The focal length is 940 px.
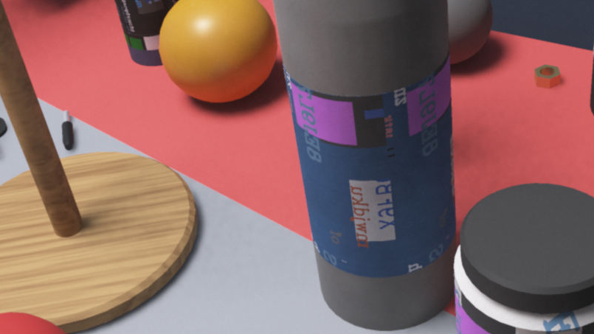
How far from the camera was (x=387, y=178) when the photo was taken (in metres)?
0.43

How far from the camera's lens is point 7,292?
53.2cm

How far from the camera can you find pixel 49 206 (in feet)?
1.80

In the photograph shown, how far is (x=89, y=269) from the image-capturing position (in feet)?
1.76

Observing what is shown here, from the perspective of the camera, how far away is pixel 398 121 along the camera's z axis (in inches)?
16.06

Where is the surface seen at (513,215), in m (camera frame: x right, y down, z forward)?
(0.092, 0.021, 0.400)

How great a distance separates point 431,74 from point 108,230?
0.807ft

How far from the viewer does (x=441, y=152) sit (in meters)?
0.44

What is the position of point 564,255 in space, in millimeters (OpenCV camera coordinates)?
(108, 36, 378)

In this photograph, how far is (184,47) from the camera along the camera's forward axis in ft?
2.07

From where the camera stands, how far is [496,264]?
1.244 ft

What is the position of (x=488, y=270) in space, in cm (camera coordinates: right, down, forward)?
(7.7, 4.2, 37.7)

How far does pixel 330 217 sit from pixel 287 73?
77 millimetres

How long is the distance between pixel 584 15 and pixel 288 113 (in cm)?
27.9

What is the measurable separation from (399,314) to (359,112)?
0.13m

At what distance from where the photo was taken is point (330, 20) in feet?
1.24

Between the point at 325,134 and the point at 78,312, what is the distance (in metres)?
0.19

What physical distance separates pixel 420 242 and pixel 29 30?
478mm
